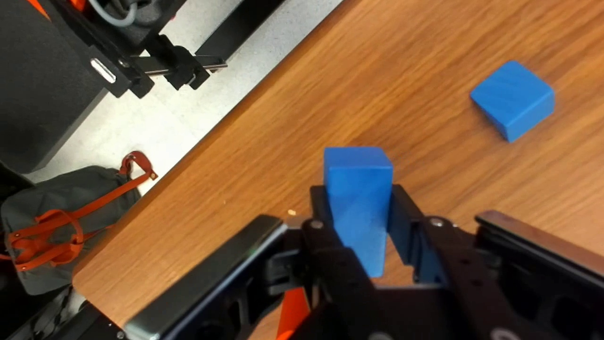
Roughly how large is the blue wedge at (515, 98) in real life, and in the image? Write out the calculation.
Actual size ≈ 3.7 cm
Opposite edges: (494, 72), (537, 124)
Size in the image = √((537 - 494)² + (124 - 72)²) = 67 px
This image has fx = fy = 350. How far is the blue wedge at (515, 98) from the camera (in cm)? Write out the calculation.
Distance = focal length × actual size / size in the image = 350 × 3.7 / 67 = 19.3 cm
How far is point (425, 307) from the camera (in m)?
0.09
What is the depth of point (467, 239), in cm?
12.4
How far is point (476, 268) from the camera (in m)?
0.09
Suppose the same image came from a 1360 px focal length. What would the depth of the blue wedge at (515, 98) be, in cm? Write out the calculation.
Distance = focal length × actual size / size in the image = 1360 × 3.7 / 67 = 75.1 cm
